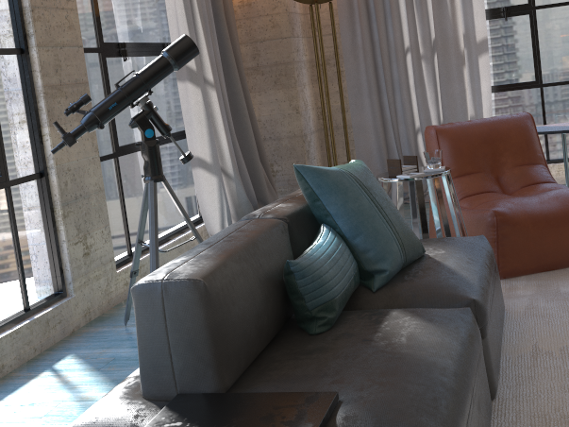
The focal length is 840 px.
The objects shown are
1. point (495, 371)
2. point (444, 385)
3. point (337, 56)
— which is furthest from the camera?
point (337, 56)

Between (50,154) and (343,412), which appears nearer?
(343,412)

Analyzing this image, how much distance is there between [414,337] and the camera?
7.75ft

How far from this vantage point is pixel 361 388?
206 centimetres

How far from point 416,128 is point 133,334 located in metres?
3.49

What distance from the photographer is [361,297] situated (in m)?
2.90

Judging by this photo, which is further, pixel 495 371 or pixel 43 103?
pixel 43 103

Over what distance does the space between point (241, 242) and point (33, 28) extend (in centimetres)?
222

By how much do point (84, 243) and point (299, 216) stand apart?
6.05 feet

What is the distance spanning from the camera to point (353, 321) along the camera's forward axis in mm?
2578

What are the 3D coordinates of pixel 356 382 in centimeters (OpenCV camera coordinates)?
(18, 42, 210)

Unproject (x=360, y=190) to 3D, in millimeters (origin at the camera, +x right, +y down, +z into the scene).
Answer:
(279, -85, 3050)

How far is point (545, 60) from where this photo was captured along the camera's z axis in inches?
263

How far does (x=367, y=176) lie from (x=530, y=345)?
35.6 inches

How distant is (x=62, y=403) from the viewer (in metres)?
3.31

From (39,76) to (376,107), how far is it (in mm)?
3322

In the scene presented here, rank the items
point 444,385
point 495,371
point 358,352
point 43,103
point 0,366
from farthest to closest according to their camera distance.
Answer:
point 43,103
point 0,366
point 495,371
point 358,352
point 444,385

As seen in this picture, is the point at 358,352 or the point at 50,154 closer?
the point at 358,352

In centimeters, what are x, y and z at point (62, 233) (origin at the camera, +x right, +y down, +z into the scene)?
(-113, 10, 429)

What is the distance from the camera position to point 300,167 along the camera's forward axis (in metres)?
2.97

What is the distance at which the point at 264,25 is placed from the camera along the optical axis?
6679 millimetres

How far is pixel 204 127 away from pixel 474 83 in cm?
230

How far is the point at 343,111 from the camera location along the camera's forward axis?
625cm
